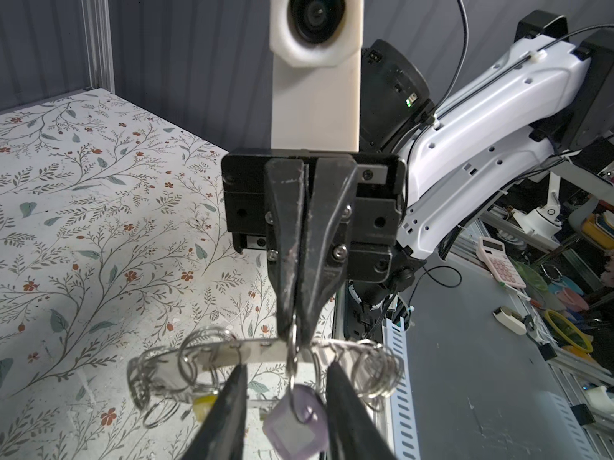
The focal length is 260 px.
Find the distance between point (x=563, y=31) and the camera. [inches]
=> 11.4 in.
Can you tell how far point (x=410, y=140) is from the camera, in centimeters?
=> 25.8 cm.
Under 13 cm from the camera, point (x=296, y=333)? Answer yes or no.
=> Yes.
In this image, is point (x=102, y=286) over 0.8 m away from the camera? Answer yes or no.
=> No.
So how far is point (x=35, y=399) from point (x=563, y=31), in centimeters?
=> 63.5 cm.
